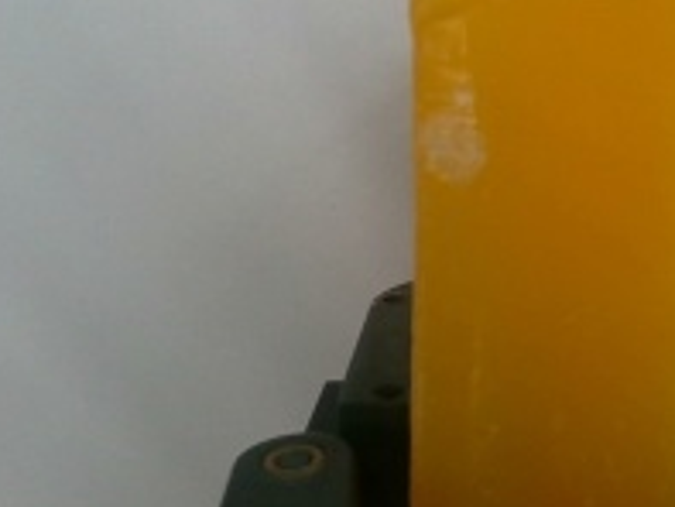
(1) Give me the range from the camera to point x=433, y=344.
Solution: Roughly 0.070 meters from the viewpoint.
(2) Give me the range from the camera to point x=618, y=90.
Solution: Roughly 0.064 meters from the viewpoint.
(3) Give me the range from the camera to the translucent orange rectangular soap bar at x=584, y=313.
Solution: Roughly 0.064 meters from the viewpoint.
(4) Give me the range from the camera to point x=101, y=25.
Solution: Roughly 0.143 meters from the viewpoint.
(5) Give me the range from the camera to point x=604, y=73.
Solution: Roughly 0.065 meters from the viewpoint.
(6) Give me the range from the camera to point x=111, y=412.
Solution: Roughly 0.142 meters from the viewpoint.
